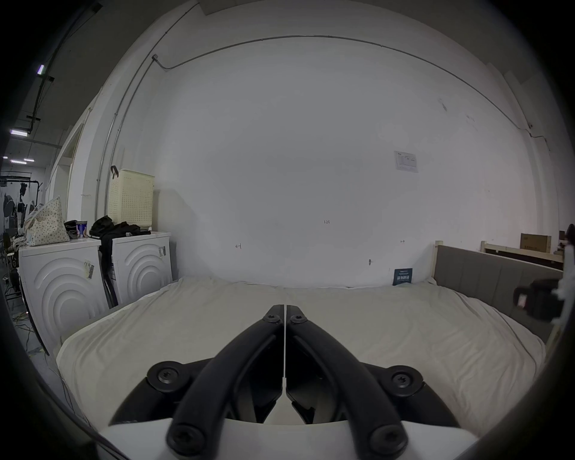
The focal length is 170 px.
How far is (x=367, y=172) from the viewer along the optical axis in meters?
1.047

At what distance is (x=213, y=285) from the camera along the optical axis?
107.4 centimetres

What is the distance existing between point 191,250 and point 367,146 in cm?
147.9

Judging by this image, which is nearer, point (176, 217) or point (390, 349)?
point (390, 349)

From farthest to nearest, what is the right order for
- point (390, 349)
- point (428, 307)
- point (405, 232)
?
1. point (405, 232)
2. point (428, 307)
3. point (390, 349)

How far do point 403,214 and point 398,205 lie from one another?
0.073 meters

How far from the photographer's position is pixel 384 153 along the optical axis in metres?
1.026

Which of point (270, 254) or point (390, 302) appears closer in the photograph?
point (390, 302)

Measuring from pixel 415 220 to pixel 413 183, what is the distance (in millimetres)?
277

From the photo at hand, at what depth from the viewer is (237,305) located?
84.9cm

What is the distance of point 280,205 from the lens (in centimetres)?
110.8

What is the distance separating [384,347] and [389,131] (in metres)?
1.373

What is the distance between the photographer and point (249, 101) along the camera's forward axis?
1.063 m

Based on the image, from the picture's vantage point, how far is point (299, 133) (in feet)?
3.520

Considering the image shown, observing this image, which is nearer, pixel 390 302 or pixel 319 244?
pixel 390 302

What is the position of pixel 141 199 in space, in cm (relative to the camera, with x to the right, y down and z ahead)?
(-114.8, -24.5, 99.9)

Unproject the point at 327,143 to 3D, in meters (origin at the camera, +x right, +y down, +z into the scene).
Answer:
(0.275, -0.610, 1.062)

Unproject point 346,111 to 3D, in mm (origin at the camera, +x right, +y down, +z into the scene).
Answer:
(441, -901, 1034)

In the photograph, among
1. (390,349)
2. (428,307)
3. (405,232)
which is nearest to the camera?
(390,349)

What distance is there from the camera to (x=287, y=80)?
1.040 m

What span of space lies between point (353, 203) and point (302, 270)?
565 mm

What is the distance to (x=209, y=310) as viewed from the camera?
766 mm

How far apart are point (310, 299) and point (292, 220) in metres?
0.506
